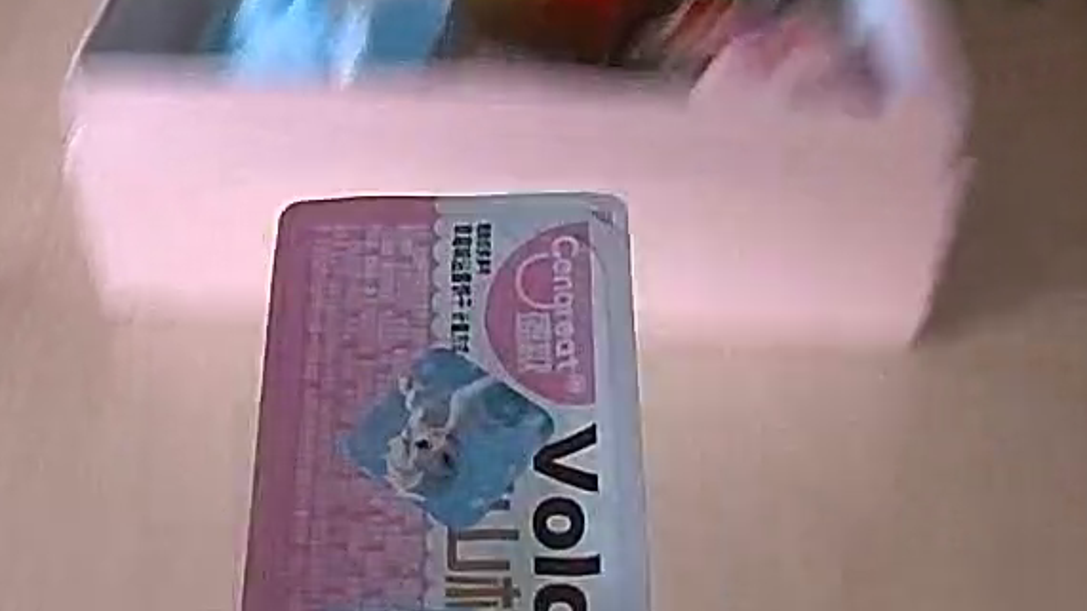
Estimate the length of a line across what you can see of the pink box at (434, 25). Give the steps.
True span: about 19.7 cm
Edge pixels: (101, 11), (957, 47)
Apparent span = sqrt((957 - 101)^2 + (47 - 11)^2) = 857 px
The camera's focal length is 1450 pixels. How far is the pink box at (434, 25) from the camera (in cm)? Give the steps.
Distance from the camera = focal length * true span / apparent span = 1450 * 19.7 / 857 = 33.3 cm
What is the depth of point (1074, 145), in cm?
38.2
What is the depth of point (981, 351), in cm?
32.9
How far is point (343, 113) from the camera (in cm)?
29.7
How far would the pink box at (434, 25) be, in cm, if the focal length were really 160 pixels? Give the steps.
Distance from the camera = focal length * true span / apparent span = 160 * 19.7 / 857 = 3.7 cm
